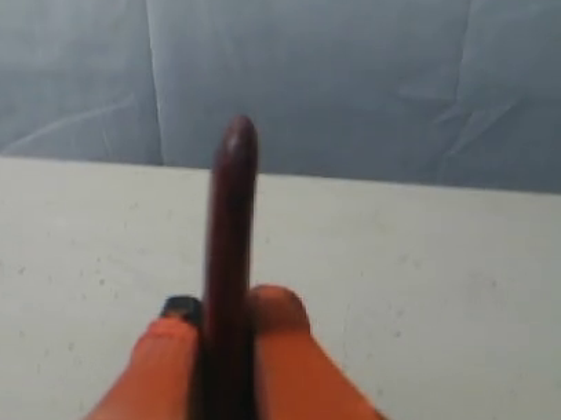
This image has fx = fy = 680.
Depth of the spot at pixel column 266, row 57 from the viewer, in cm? Looks like 54.0 centimetres.
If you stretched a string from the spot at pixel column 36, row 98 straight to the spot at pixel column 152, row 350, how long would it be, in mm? ~547 millimetres
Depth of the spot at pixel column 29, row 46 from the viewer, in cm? It's 55.7 centimetres away.
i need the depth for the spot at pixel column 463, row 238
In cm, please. Maybe 42.6 centimetres.
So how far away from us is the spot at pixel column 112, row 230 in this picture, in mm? It's roughly 416 millimetres from the lens.
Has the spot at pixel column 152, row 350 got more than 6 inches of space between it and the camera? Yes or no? No
